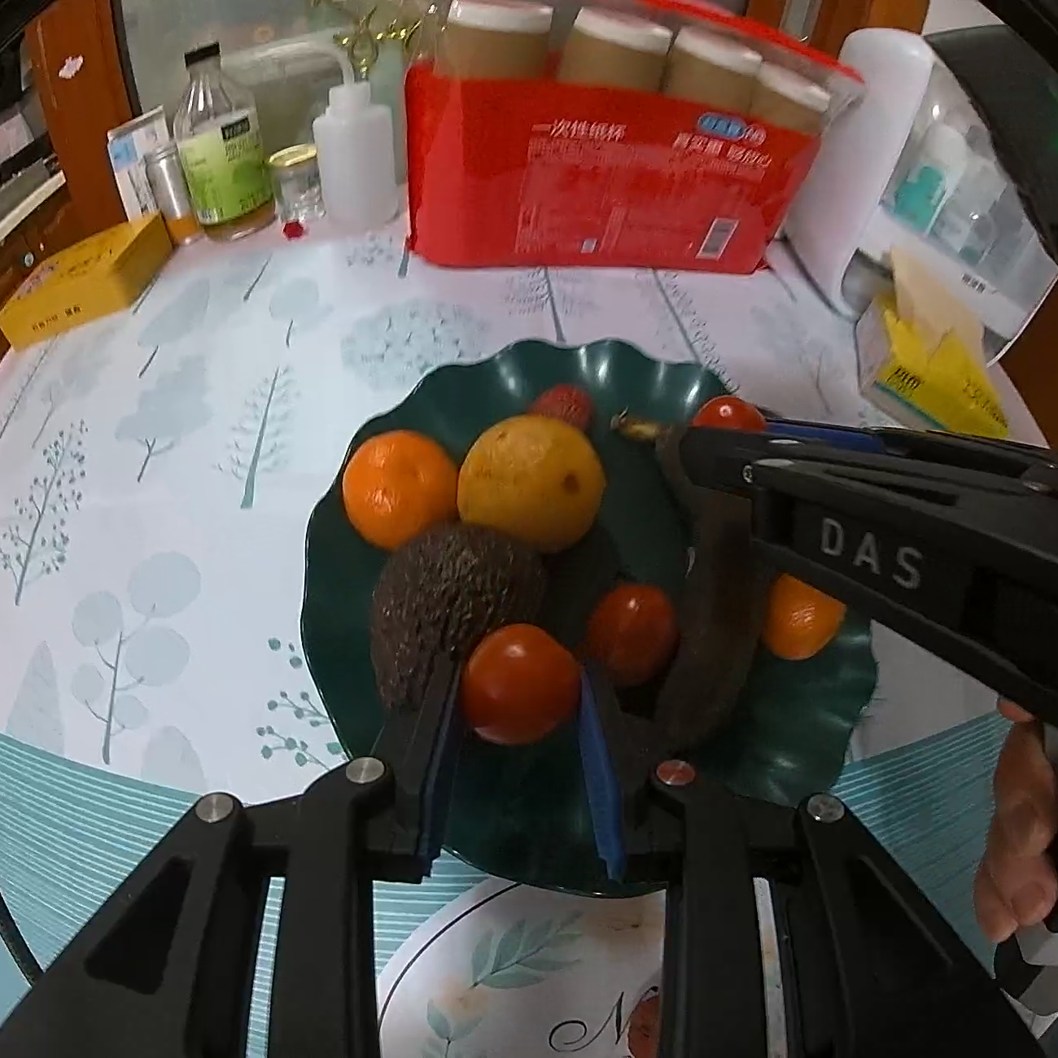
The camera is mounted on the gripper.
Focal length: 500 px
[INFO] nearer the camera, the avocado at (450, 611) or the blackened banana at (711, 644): avocado
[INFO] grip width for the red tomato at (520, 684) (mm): 29
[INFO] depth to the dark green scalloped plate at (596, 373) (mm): 237
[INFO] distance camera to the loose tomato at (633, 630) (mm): 163
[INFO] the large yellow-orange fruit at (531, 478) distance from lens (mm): 167
